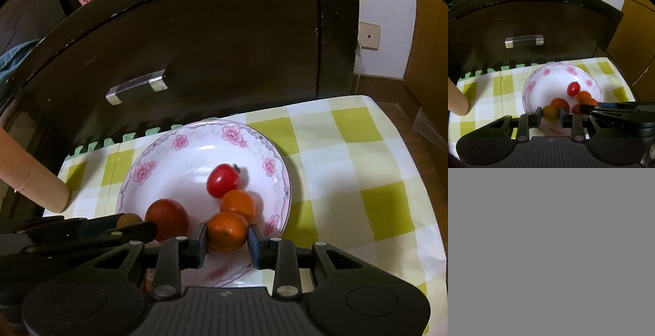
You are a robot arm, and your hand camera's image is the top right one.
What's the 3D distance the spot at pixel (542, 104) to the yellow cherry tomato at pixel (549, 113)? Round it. 3 inches
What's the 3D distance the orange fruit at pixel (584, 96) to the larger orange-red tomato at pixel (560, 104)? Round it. 3 inches
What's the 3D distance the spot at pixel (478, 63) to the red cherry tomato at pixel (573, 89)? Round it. 11 inches
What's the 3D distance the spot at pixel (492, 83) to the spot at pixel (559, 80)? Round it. 7 inches
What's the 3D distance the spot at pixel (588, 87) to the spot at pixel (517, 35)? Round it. 9 inches
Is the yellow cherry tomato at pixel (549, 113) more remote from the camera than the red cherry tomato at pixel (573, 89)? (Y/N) N
